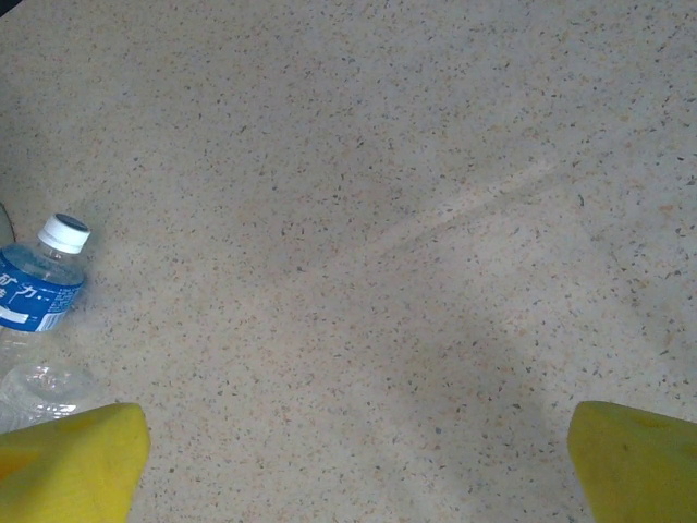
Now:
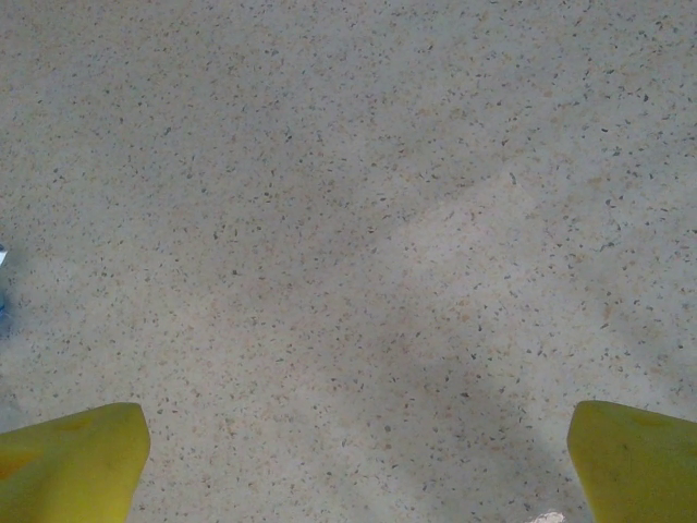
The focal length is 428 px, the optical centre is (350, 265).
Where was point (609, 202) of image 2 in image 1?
[679, 230]
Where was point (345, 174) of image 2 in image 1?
[413, 183]
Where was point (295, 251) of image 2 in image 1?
[360, 253]
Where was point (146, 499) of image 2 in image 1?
[202, 472]
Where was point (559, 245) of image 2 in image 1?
[623, 269]
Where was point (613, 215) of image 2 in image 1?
[682, 244]
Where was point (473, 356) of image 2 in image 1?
[527, 370]
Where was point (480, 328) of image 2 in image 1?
[537, 343]
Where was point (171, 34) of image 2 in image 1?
[252, 36]
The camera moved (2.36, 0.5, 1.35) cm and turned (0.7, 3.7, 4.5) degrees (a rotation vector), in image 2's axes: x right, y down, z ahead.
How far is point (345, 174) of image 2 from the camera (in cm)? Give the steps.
Same point in image 1: (413, 183)
Lens distortion: small
Without the rotation = (413, 183) rotated by (-0.7, -3.7, -4.5) degrees = (379, 185)
Shift in x = 379 - 345 = 34 px
Pixels from centre = 379 - 350 = 29 px
Depth = (focal length * move right - pixels from centre * move ahead) / shift = (428 * 2.36 - 29 * 1.35) / 34 = (1010.08 - 39.15) / 34 = 970.93 / 34 = 28.6 cm
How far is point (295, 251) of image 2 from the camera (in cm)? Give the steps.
Same point in image 1: (360, 253)
Lens distortion: small
Without the rotation = (360, 253) rotated by (-0.7, -3.7, -4.5) degrees = (332, 259)
Shift in x = 332 - 295 = 37 px
Pixels from centre = 332 - 350 = -18 px
Depth = (focal length * move right - pixels from centre * move ahead) / shift = (428 * 2.36 - (-18) * 1.35) / 37 = (1010.08 - (-24.3)) / 37 = 1034.38 / 37 = 28.0 cm
